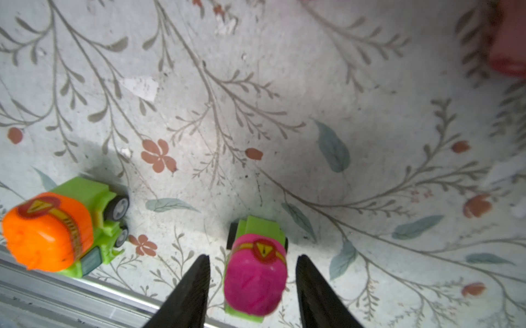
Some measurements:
(1) Calculate the tool-frame translation, excluding approach, that aligns the gripper with the orange toy vehicle. Measure in mm. No need to be exact. Number only. Count left and down as positive.
Solution: (75, -31)
(2) Work out how far the orange toy vehicle is from the camera's viewpoint. Measure in mm. No need to be exact. Number only.
Solution: 74
